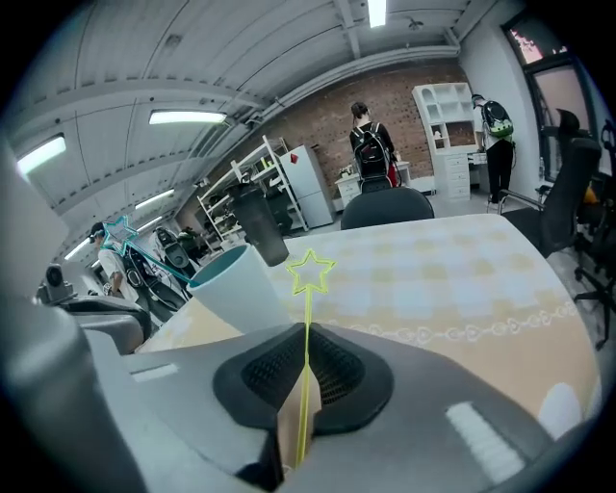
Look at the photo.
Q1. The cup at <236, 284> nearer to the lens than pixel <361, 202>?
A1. yes

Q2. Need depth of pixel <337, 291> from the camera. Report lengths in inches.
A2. around 8.6 in

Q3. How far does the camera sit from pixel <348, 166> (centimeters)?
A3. around 252.1 cm

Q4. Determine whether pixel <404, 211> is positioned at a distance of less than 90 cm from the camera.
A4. yes

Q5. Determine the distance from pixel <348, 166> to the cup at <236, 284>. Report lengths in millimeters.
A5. around 3044 mm

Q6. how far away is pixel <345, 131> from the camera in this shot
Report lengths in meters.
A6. around 2.186 m

